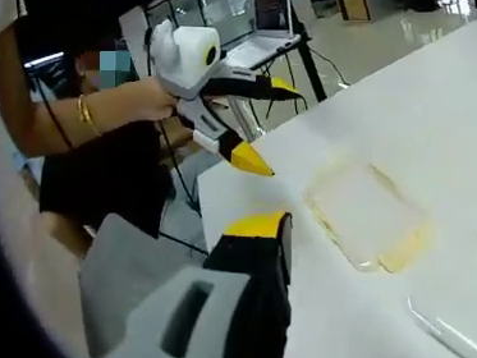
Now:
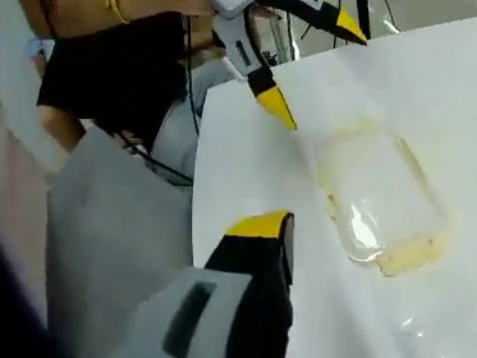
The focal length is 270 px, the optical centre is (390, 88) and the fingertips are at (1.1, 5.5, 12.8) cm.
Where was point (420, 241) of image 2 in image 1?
[407, 238]
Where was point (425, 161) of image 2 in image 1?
[396, 177]
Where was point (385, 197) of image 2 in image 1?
[370, 213]
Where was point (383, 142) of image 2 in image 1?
[358, 174]
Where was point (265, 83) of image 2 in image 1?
[233, 141]
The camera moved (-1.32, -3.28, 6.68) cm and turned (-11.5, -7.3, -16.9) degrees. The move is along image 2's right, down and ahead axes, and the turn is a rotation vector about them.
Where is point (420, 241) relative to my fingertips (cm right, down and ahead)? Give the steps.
Match in image 1: (407, 238)
Lens distortion: large, but it has little effect on this depth
Corrected for the turn = (407, 238) rotated by (11.5, 7.3, 16.9) degrees = (405, 178)
Disparity in y = 178 - 241 = -63 px
Pixels from centre = 178 - 88 = 90 px
Depth = (focal length * move down - pixels from centre * move ahead) / disparity = (270 * (-3.28) - 90 * 6.68) / (-63) = (-885.6 - 601.2) / (-63) = -1486.8 / (-63) = 23.6 cm
Right of the camera ≈ 3.0 cm
Down from the camera ≈ 15.2 cm
Offset = (right, down, depth) - fingertips = (3.0, 15.2, 23.6) - (1.1, 5.5, 12.8) = (1.9, 9.7, 10.8) cm
Would the fingertips close on that exact spot? no
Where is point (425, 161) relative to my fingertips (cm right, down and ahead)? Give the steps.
Match in image 1: (396, 177)
Lens distortion: small
Corrected for the turn = (396, 177) rotated by (11.5, 7.3, 16.9) degrees = (412, 124)
Disparity in y = 124 - 161 = -37 px
Pixels from centre = 124 - 88 = 36 px
Depth = (focal length * move down - pixels from centre * move ahead) / disparity = (270 * (-3.28) - 36 * 6.68) / (-37) = (-885.6 - 240.48) / (-37) = -1126.08 / (-37) = 30.4 cm
Right of the camera ≈ 4.0 cm
Down from the camera ≈ 8.5 cm
Offset = (right, down, depth) - fingertips = (4.0, 8.5, 30.4) - (1.1, 5.5, 12.8) = (2.9, 3.0, 17.6) cm
Would the fingertips close on that exact spot? no
